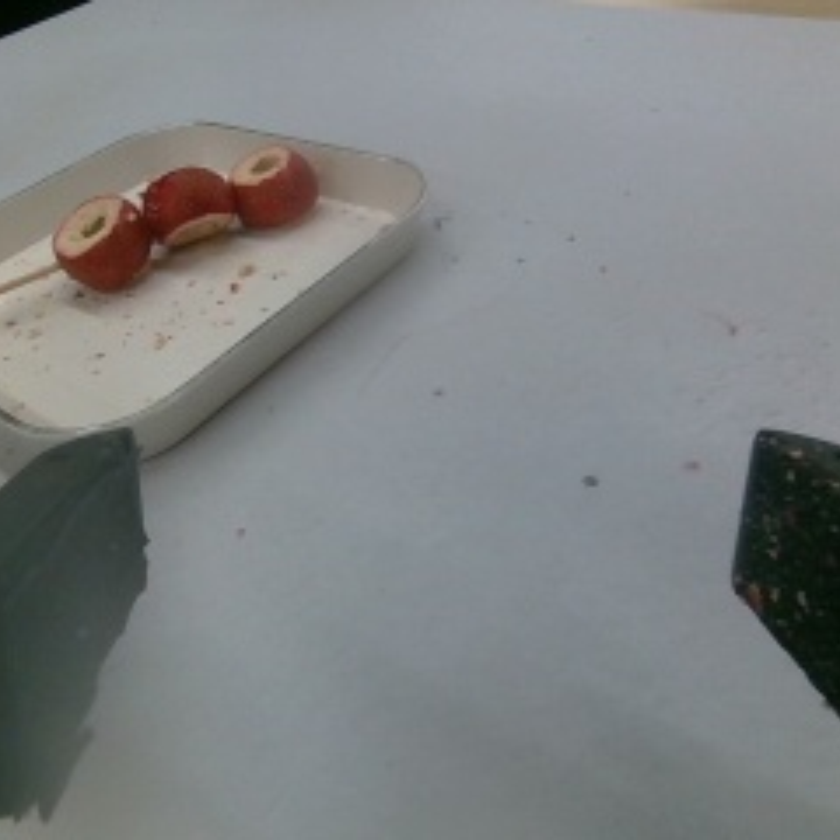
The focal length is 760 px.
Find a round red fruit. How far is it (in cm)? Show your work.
Pixel: (99, 239)
Endpoints: (74, 277), (138, 213)
Apparent span = √((138 - 74)² + (277 - 213)²) = 91 px
Real span ≈ 2.9 cm
Distance from the camera = focal length × real span / apparent span = 760 × 2.9 / 91 = 24.2 cm
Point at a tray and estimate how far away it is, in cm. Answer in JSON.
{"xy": [75, 358], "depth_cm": 22.5}
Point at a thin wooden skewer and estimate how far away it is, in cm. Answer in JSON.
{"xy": [33, 274], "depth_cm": 26.5}
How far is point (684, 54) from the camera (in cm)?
33.2
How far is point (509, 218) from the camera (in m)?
0.252
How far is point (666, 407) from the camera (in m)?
0.177
